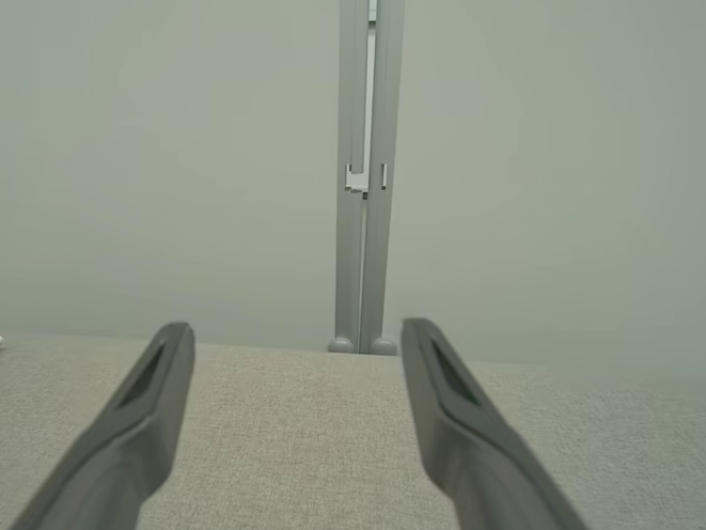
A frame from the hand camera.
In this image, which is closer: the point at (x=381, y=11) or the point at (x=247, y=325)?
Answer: The point at (x=381, y=11)
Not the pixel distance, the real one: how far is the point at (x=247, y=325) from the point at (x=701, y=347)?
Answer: About 65.6 cm
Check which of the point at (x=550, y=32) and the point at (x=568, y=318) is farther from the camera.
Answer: The point at (x=568, y=318)
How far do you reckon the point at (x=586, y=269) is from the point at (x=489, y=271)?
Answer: About 12.7 cm
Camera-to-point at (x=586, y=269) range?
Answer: About 77.4 cm
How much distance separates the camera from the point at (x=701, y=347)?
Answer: About 80.0 cm
